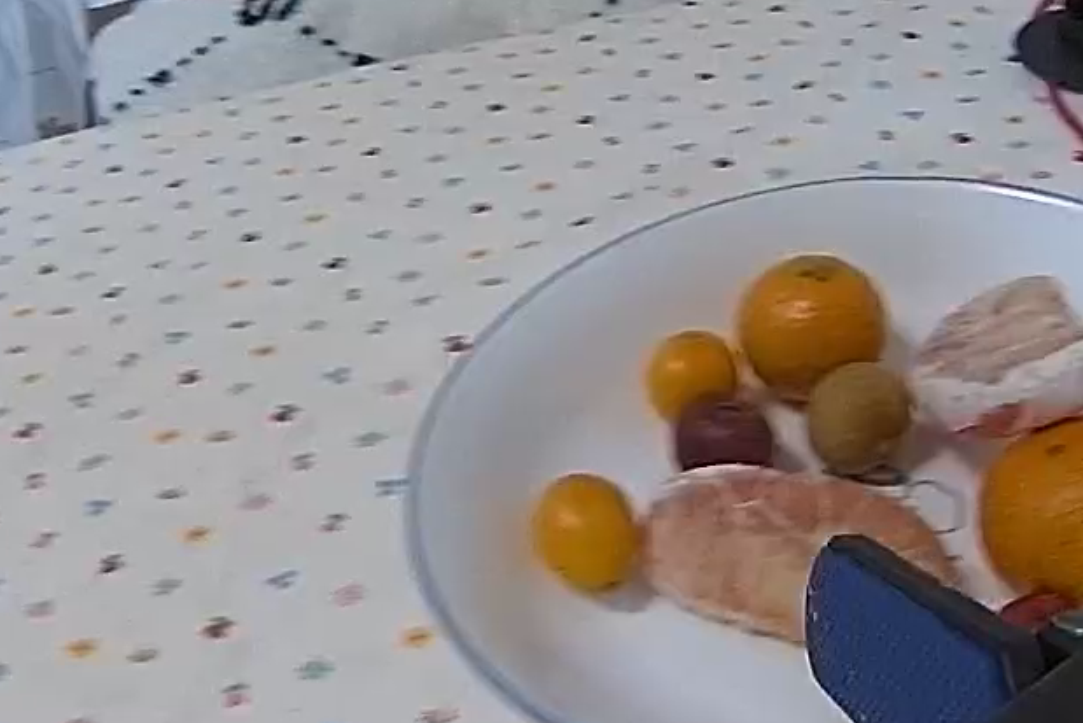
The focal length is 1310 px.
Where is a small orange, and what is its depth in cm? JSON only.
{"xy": [586, 531], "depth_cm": 28.2}
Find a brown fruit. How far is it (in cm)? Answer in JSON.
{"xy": [858, 417], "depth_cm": 29.1}
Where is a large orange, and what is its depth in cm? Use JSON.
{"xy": [1076, 505], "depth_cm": 23.0}
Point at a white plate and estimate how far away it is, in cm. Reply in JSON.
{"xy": [522, 405], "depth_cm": 32.5}
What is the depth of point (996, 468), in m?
0.250
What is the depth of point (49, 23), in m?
1.759
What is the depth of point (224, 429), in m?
0.393
